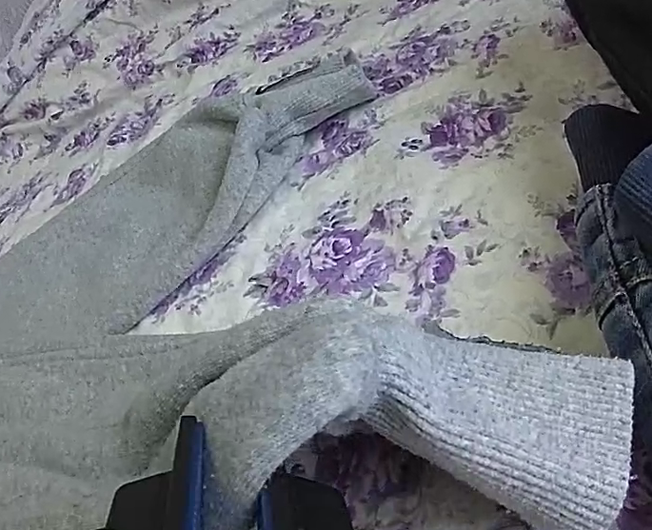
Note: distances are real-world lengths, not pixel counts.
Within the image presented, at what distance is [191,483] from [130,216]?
0.961ft

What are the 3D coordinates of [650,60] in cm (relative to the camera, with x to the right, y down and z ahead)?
(10.9, -6.7, 16.3)

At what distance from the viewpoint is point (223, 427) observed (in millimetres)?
115

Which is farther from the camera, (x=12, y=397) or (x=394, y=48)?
(x=394, y=48)

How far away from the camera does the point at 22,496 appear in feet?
0.674

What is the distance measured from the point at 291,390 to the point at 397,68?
10.68 inches

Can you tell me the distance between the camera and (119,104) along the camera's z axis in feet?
1.790

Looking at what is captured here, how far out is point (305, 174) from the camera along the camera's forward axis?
313 mm

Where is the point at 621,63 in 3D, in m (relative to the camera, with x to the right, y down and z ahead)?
(0.102, -0.068, 0.173)

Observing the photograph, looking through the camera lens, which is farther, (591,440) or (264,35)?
(264,35)

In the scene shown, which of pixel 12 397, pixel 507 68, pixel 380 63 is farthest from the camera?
pixel 380 63

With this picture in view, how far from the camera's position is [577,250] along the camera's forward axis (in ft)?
0.646

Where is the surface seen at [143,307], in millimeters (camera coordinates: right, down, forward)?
(-95, 22, 294)

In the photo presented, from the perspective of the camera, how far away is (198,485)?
9.3 cm

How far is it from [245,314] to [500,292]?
116 mm

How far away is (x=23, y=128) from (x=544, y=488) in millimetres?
669

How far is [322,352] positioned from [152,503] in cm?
5.0

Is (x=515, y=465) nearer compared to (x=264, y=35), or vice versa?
(x=515, y=465)

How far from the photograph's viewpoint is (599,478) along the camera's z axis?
10.6 cm

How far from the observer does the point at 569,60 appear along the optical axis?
0.869 feet

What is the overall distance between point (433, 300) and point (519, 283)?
0.108 ft

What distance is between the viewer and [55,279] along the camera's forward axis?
0.336 metres

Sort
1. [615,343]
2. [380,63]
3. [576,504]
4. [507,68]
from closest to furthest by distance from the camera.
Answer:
1. [576,504]
2. [615,343]
3. [507,68]
4. [380,63]
